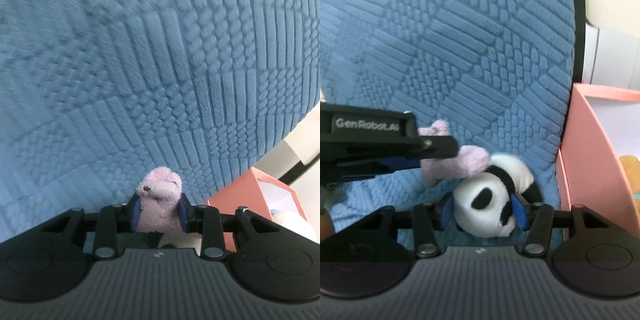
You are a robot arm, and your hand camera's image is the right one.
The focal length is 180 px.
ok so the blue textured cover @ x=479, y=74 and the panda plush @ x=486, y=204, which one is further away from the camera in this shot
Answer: It's the blue textured cover.
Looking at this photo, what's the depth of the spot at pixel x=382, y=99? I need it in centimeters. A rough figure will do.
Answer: That's 21 cm.
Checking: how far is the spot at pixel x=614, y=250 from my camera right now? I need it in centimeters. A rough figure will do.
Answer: That's 5 cm.
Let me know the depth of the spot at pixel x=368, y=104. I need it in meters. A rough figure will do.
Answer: Around 0.22 m.
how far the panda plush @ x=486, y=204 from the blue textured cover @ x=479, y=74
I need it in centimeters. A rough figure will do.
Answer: Roughly 12 cm in a straight line.
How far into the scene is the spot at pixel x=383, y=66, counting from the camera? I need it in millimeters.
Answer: It's roughly 175 mm from the lens.
